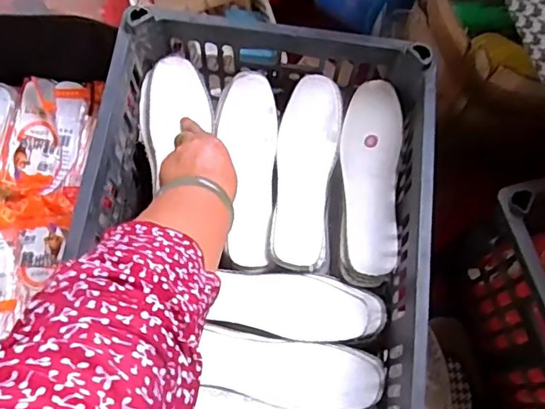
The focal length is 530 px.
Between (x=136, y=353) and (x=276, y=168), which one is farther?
(x=276, y=168)

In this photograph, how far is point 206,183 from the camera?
51.4cm

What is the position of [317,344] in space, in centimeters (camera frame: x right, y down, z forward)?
(4.8, 15.0, 55.8)

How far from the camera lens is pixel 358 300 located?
0.575m

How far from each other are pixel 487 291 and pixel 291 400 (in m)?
0.291

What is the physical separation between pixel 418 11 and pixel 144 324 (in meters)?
0.616

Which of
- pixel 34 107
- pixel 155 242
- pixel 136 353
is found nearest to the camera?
pixel 136 353

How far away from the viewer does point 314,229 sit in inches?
23.60

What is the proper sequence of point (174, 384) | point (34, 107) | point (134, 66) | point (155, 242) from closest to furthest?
point (174, 384) → point (155, 242) → point (134, 66) → point (34, 107)

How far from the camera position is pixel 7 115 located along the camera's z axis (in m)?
0.801

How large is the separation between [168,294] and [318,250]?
0.293 m

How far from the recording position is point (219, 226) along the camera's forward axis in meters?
0.486

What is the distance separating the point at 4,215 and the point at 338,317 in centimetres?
48.9

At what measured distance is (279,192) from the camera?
61.3 cm

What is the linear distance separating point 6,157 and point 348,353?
55.9cm

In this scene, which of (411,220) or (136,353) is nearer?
(136,353)

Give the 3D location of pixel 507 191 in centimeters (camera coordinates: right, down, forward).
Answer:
(24.1, -1.2, 54.7)

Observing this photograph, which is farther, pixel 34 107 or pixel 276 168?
pixel 34 107

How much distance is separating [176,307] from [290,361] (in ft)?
0.883

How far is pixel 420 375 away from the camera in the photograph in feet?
1.541

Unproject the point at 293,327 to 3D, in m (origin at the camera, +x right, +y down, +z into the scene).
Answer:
(0.023, 0.134, 0.565)

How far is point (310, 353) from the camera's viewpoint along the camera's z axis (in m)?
0.556

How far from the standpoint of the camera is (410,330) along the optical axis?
0.498m
